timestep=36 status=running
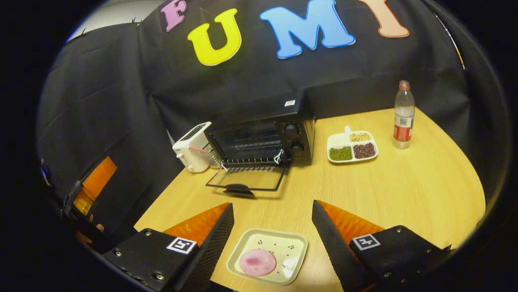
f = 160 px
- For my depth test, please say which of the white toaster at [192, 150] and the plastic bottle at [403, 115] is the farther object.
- The white toaster.
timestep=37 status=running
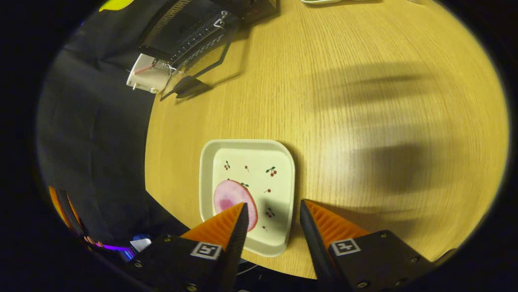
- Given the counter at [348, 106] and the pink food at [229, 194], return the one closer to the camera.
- The counter.
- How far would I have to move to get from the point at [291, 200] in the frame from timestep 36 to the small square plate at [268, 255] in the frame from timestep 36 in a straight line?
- 172 millimeters.
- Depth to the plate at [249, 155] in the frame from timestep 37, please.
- 191 millimeters.
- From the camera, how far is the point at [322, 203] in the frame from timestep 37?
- 137 millimeters.
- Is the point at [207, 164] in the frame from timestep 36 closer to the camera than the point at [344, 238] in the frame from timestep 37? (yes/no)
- No.
